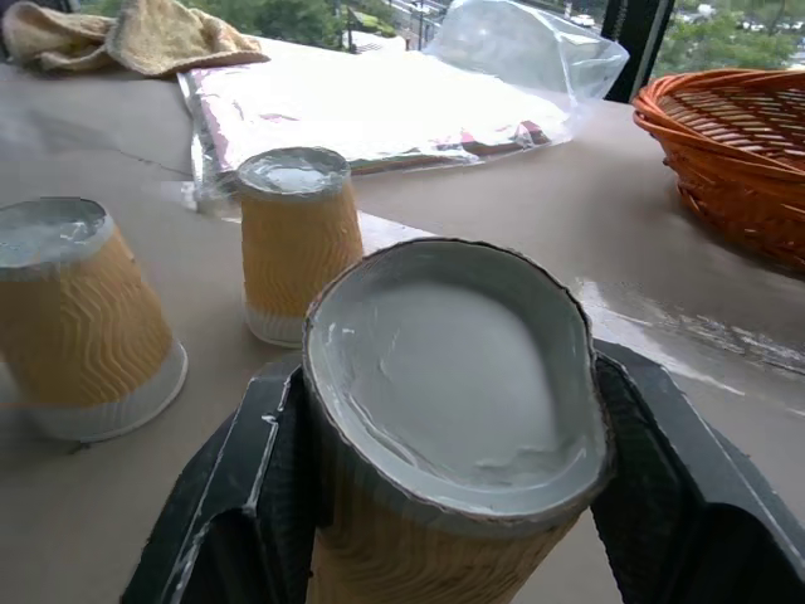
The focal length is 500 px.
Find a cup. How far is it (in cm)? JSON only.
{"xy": [294, 191], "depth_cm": 20.9}
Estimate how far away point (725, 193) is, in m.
0.301
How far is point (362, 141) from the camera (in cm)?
39.4
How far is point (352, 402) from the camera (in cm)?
7.3
